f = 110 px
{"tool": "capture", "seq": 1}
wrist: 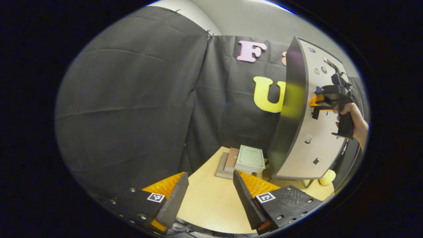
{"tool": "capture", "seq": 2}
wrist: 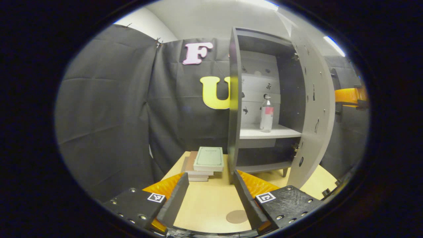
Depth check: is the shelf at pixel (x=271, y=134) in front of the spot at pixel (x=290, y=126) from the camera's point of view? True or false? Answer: True
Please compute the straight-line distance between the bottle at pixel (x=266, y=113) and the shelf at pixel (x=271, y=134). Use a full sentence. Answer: The actual distance between the bottle at pixel (x=266, y=113) and the shelf at pixel (x=271, y=134) is close to 0.119 m.
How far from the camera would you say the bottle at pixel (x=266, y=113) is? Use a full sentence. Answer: The scene depth at the bottle at pixel (x=266, y=113) is 0.463 m.
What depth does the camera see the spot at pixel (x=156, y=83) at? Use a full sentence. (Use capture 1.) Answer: The depth of the spot at pixel (x=156, y=83) is 0.577 m.
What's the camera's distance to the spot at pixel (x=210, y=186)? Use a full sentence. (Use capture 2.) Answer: The distance from the camera to the spot at pixel (x=210, y=186) comes out to 0.493 m.
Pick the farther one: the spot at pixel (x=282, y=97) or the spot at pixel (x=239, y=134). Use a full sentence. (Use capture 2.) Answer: Checking the spot at pixel (x=282, y=97) against the spot at pixel (x=239, y=134), the farther from the camera turns out to be the spot at pixel (x=282, y=97).
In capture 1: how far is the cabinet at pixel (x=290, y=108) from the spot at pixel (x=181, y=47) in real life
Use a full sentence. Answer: The vector from the spot at pixel (x=181, y=47) to the cabinet at pixel (x=290, y=108) has a length of 0.890 m.
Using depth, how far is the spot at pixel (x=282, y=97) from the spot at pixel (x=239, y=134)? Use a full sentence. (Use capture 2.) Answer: The Euclidean distance from the spot at pixel (x=282, y=97) to the spot at pixel (x=239, y=134) measures 0.501 m.
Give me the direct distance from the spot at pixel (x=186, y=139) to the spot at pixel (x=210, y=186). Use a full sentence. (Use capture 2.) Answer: As the crow flies, the spot at pixel (x=186, y=139) to the spot at pixel (x=210, y=186) is 0.525 m.
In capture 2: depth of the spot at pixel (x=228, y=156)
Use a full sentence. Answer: The range from the camera to the spot at pixel (x=228, y=156) is 0.595 m.
